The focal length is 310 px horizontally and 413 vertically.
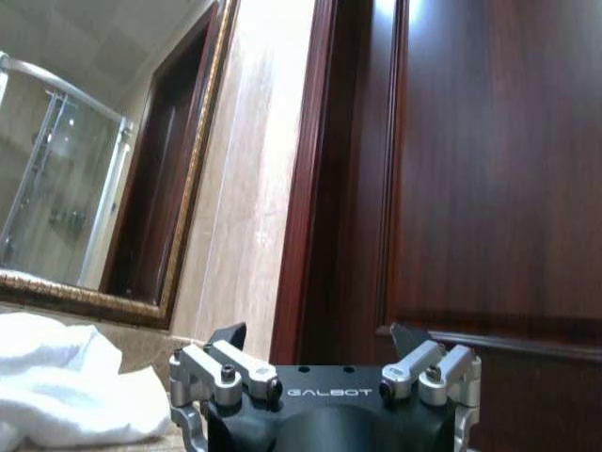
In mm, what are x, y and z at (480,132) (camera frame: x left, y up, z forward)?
(-344, 144, 598)

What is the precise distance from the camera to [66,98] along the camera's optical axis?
6.641ft

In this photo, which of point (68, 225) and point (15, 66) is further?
point (68, 225)

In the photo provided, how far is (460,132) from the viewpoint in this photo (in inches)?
24.59

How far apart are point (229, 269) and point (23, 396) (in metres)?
0.531

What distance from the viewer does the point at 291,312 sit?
2.150 ft

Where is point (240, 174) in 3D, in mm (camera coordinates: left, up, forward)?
(211, 136, 1002)

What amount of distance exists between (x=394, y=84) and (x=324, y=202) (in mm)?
291

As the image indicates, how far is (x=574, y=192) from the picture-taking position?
0.476 meters

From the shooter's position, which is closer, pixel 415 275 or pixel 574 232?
pixel 574 232

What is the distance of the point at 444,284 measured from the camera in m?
0.577

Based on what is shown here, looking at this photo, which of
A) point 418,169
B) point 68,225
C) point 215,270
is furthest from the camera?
point 68,225

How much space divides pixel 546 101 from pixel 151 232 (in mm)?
1646

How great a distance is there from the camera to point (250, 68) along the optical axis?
1.123 metres

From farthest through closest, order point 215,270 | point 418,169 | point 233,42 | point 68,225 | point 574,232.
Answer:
point 68,225, point 233,42, point 215,270, point 418,169, point 574,232

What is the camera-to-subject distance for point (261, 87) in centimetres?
104.6

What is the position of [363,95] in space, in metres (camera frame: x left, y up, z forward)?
(-0.158, 0.272, 0.824)

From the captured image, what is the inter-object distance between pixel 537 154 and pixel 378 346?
38.7cm

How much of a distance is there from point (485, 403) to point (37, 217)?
276.1 cm

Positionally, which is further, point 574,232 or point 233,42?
point 233,42

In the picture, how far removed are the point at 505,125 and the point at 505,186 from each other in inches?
3.65

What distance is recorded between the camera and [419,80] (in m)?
0.719

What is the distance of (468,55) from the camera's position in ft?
2.133
